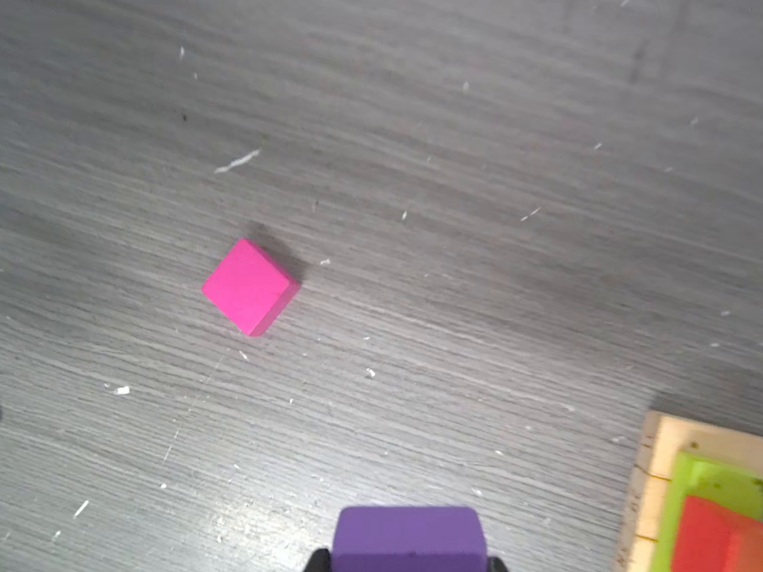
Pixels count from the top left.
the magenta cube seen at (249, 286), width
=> Probably around 3.3 cm.
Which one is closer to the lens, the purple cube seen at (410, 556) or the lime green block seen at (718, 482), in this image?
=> The purple cube is closer.
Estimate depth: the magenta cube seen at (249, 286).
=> Close to 19.2 cm.
